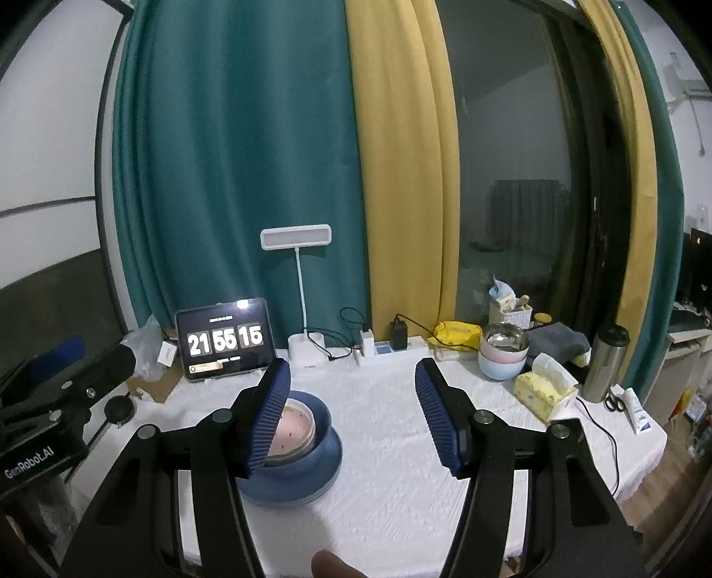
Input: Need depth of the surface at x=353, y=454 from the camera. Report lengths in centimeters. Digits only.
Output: 41.4
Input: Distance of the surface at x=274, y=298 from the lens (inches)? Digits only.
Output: 27.9
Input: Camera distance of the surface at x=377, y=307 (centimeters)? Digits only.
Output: 70.7
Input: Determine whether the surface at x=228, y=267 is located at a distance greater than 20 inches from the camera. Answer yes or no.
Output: Yes
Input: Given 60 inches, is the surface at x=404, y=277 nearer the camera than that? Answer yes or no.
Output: Yes
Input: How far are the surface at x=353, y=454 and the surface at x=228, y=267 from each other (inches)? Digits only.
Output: 20.9
